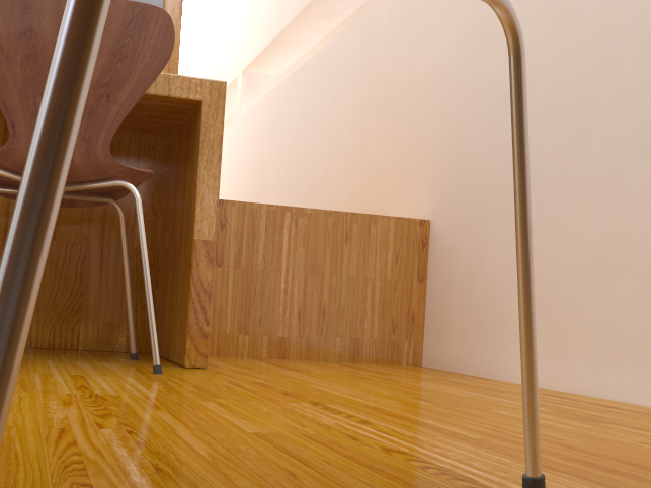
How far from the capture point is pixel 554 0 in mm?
2066

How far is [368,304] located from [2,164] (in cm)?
116

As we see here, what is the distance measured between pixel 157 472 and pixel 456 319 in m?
1.75

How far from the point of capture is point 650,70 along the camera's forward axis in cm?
173

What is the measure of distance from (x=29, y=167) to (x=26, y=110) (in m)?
1.46

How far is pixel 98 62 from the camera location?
5.40ft

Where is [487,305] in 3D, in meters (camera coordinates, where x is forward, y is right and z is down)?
(2.23, 0.40, 0.15)

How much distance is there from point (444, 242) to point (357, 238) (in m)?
0.24

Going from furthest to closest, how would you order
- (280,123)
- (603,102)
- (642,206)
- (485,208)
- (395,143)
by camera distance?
1. (280,123)
2. (395,143)
3. (485,208)
4. (603,102)
5. (642,206)

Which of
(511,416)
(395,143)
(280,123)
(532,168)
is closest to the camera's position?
(511,416)

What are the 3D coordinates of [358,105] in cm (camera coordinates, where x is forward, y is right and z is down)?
(322, 12, -49)

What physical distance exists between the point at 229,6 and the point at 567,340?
483 centimetres

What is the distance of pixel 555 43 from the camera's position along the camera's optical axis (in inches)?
80.5

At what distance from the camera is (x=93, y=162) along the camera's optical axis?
1.67 m

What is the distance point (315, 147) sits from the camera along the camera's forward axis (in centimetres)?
367

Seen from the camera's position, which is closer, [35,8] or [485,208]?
[35,8]

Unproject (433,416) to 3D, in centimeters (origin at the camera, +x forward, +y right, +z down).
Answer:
(123, 15, 24)

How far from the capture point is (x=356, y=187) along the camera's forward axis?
3.17m

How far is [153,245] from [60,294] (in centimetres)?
26

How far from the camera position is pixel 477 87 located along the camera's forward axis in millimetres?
2379

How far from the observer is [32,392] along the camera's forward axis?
1186 millimetres

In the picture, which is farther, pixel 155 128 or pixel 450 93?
pixel 450 93

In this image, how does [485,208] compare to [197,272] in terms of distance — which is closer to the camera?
[197,272]
